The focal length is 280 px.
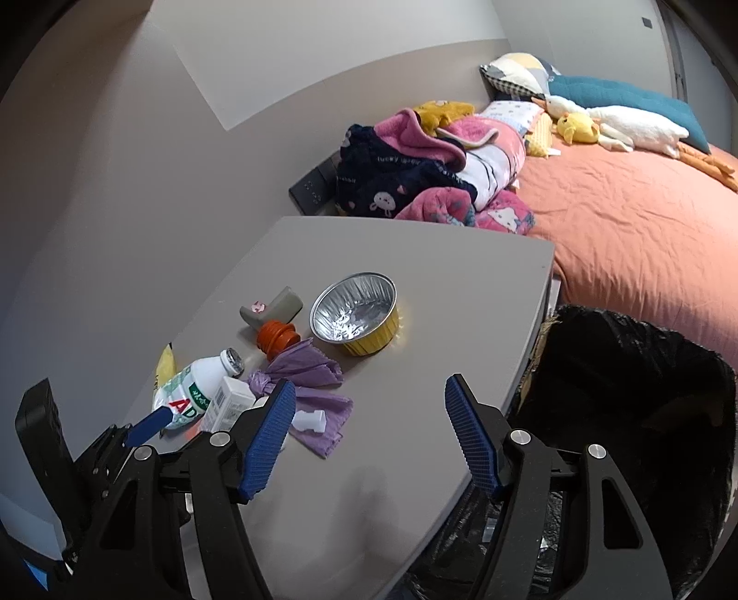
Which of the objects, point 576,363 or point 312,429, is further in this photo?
point 576,363

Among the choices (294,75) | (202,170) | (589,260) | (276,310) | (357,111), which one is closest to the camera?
(276,310)

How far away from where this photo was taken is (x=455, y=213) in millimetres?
432

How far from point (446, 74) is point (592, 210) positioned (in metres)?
0.792

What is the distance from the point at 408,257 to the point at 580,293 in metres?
0.519

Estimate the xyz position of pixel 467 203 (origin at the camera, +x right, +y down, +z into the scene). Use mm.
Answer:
(164, -181, 433)

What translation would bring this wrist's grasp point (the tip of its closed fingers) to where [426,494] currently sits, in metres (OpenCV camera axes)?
(0.038, 0.089, 0.032)

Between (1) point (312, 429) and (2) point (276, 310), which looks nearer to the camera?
(1) point (312, 429)

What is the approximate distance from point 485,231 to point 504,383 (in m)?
0.178

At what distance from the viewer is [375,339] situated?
238mm

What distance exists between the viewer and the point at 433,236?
0.321 meters

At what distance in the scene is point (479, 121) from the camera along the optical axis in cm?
61.2

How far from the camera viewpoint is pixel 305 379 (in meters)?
0.245

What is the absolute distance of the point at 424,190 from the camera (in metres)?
0.458

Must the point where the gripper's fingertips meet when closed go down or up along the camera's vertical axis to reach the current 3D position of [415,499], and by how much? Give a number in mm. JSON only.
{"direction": "down", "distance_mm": 93}

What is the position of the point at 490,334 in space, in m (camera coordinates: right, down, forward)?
(0.099, 0.019, 0.219)

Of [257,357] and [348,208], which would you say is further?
[348,208]

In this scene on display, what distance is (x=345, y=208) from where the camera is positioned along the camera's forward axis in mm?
576

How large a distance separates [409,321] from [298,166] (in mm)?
463

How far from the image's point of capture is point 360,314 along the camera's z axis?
0.949 ft

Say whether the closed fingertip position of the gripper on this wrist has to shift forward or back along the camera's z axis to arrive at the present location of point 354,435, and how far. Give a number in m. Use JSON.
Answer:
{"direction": "forward", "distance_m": 0.082}

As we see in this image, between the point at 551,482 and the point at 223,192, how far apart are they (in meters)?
0.565

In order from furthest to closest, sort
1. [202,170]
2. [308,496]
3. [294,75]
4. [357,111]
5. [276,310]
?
[357,111] → [294,75] → [202,170] → [276,310] → [308,496]

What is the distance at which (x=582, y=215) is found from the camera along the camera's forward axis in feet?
1.924

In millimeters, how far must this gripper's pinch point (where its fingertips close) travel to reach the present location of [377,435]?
96

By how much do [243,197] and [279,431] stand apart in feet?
1.639

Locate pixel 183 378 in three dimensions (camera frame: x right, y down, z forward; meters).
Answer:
(-0.223, 0.081, 0.279)
